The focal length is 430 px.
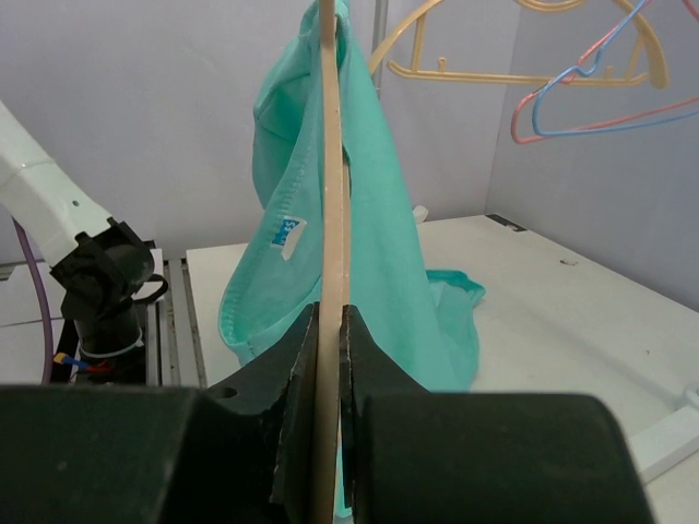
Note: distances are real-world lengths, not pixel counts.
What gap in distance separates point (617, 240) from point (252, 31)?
726 millimetres

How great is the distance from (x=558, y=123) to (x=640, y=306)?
0.39 m

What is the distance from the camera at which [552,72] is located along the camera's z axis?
31.93 inches

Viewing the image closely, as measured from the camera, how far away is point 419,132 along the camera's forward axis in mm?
894

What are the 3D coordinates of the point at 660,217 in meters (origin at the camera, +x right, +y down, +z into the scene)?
(0.505, -0.082, 0.688)

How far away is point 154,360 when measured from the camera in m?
0.50

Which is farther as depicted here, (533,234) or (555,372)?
(533,234)

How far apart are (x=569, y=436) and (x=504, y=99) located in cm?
103.1

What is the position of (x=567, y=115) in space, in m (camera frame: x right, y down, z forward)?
(0.414, -0.292, 0.808)

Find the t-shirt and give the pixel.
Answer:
(377, 218)

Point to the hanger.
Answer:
(331,164)

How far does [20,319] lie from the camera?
56.4 centimetres

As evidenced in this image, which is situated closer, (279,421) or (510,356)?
(279,421)

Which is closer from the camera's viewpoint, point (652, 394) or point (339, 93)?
point (339, 93)

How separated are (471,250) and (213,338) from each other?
1.671ft

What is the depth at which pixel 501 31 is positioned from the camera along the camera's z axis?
859mm

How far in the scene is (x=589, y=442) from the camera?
3.2cm

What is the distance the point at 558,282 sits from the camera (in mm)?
715

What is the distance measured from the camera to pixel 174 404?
0.04 metres
